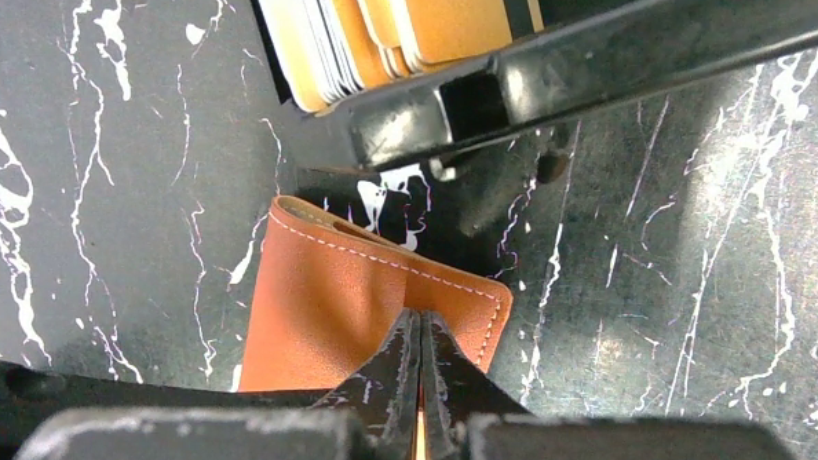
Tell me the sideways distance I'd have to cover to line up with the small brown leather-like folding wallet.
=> left by 2.6 cm
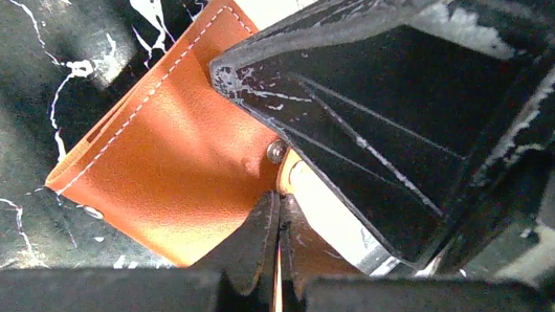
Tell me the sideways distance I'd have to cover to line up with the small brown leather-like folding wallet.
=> left by 3.3 cm
